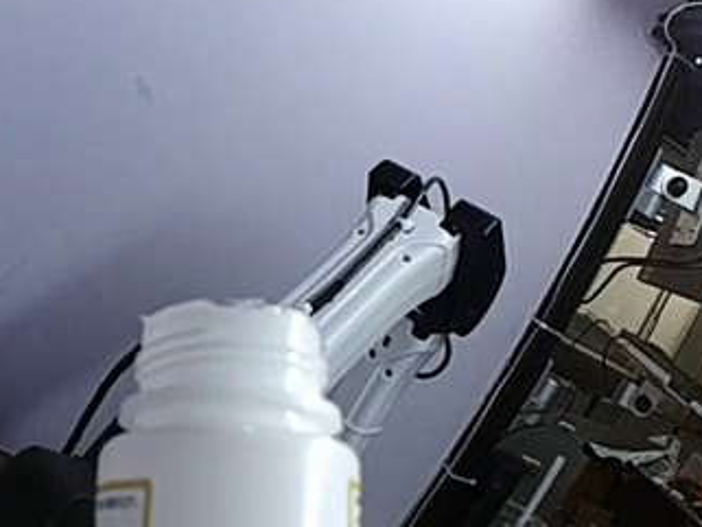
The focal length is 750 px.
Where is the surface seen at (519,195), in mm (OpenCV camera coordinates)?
(186, -72, 813)

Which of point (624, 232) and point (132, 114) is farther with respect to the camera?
point (624, 232)

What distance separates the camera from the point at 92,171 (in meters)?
0.707

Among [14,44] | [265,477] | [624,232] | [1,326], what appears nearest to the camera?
[265,477]

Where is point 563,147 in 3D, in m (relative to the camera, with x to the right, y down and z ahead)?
(0.239, -0.125, 0.812)

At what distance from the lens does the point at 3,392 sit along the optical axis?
74.4cm

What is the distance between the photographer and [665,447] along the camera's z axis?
156.79 inches

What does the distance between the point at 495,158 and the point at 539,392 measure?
0.282m

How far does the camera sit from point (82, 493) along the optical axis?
0.291m

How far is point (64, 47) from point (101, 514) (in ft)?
2.235

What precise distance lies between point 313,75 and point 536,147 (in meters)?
0.259

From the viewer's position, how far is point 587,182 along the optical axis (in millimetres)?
829

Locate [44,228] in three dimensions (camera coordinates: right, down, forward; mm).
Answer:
(-307, -34, 710)

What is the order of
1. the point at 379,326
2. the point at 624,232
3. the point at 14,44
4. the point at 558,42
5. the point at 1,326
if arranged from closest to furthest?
the point at 379,326, the point at 14,44, the point at 1,326, the point at 558,42, the point at 624,232

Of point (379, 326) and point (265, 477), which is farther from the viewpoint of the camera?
point (379, 326)

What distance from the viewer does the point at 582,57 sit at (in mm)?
791

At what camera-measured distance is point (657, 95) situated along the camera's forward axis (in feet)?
2.679

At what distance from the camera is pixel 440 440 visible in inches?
34.20

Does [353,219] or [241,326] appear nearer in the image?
[241,326]

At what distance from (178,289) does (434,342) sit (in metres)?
0.328

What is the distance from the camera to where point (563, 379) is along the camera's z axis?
87.3 cm

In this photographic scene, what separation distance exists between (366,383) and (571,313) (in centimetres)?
40.9
